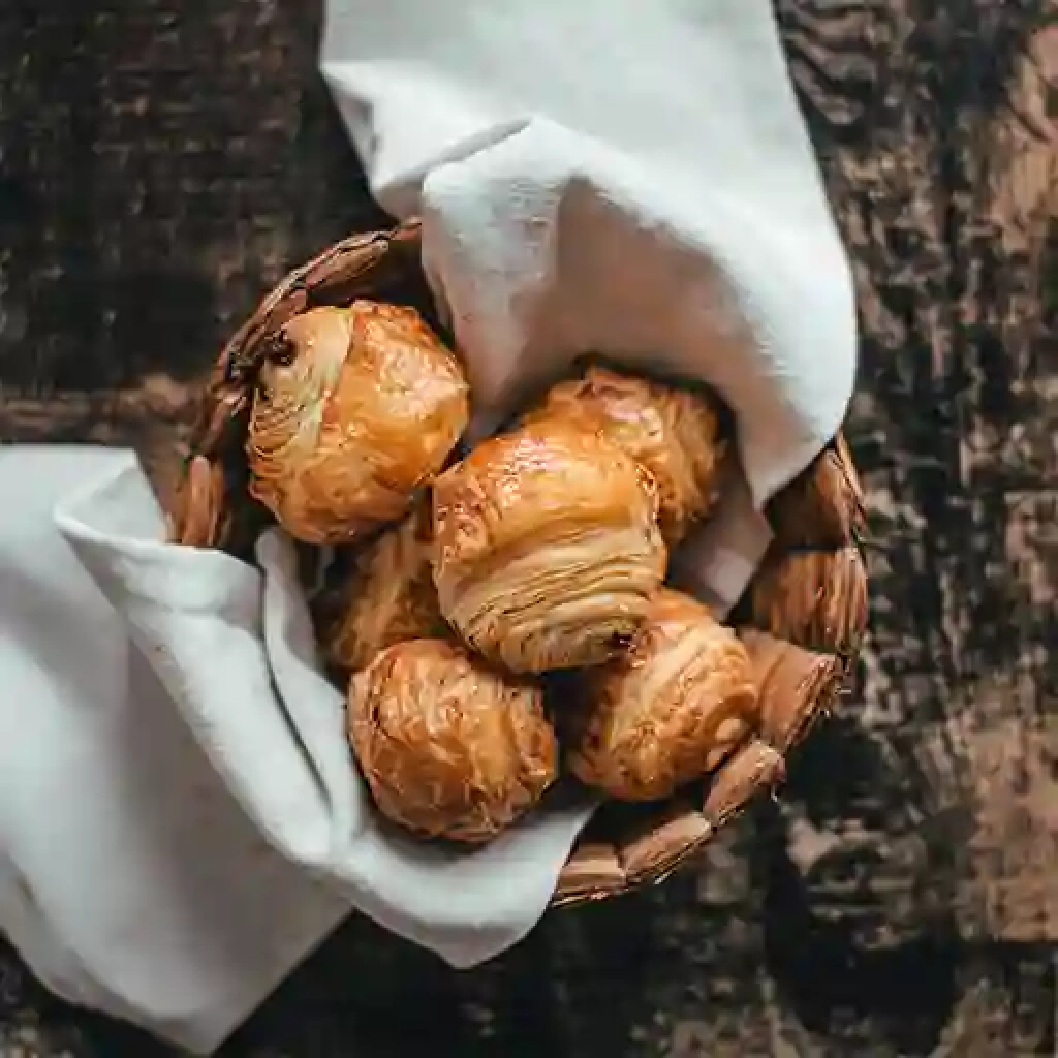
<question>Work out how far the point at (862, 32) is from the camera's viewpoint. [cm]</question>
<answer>That's 101.8 cm.</answer>
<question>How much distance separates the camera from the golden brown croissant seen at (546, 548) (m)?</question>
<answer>Approximately 0.862 m.</answer>
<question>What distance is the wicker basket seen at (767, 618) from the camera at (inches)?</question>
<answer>Estimated at 37.2 in.</answer>
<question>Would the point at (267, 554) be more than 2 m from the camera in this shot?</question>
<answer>no</answer>
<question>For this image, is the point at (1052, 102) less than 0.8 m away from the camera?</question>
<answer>no</answer>
